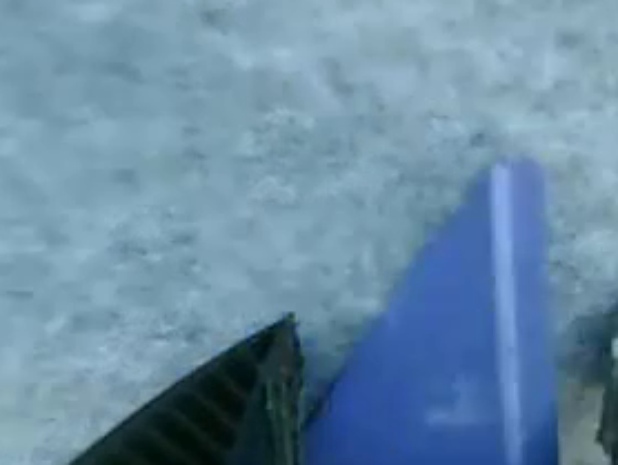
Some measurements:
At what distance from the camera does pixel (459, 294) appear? About 0.107 m
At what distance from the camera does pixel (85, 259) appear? About 0.114 m
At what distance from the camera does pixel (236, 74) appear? About 0.102 m
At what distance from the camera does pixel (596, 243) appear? About 0.112 m
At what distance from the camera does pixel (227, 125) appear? About 0.105 m
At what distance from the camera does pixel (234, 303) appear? About 0.116 m
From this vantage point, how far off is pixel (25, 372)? About 0.122 m
